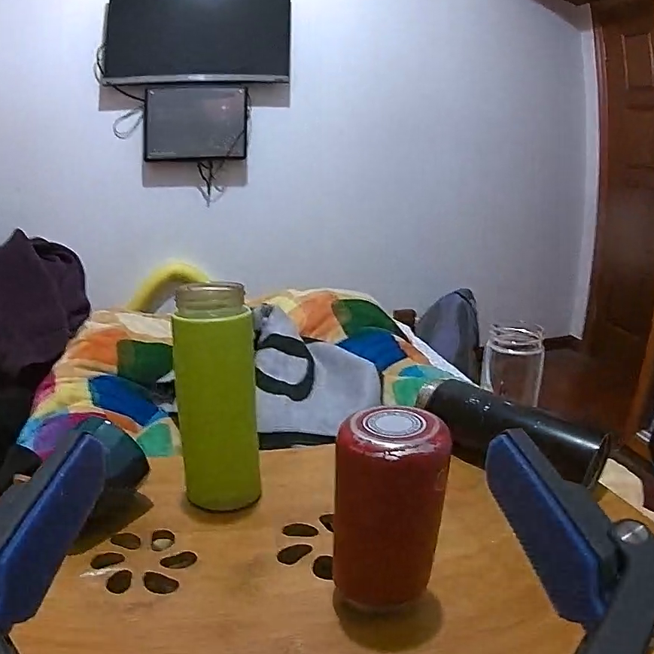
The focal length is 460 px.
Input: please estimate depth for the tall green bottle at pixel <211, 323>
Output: About 32 cm.
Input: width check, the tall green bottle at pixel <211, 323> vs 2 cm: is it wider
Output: Yep.
